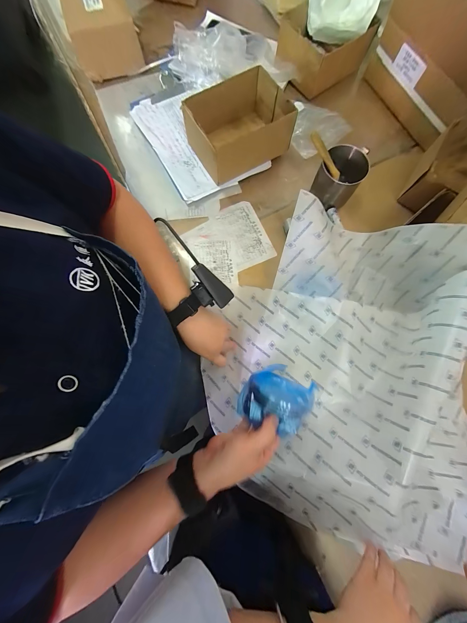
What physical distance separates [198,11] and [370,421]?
113.2cm

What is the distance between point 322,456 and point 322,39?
3.039ft

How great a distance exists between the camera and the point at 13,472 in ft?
0.406

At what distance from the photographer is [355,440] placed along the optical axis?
35.6 centimetres

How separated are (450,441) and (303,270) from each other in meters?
0.397

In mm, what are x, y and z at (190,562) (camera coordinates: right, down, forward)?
(-46, 269, 245)

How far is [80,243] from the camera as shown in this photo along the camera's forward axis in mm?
180

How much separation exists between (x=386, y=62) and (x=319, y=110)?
0.556 ft

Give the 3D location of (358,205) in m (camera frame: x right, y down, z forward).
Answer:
(0.323, -0.274, 0.590)

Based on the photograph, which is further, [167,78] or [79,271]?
[167,78]

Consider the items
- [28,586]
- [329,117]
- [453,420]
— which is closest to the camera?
[28,586]

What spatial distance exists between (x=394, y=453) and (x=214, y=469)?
256 millimetres

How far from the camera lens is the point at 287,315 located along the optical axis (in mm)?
421

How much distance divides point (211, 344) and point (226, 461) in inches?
6.15

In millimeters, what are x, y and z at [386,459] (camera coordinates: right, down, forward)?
(218, 212, 326)

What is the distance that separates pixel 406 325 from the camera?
1.343 feet

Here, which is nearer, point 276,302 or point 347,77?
point 276,302

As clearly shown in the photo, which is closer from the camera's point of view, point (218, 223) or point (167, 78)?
point (218, 223)

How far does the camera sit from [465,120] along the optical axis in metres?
0.449

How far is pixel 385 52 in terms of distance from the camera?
1.752 feet

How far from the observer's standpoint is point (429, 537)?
1.139ft

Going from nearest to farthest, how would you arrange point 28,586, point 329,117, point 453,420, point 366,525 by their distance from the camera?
point 28,586, point 366,525, point 453,420, point 329,117

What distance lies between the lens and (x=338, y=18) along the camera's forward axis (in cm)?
52.0
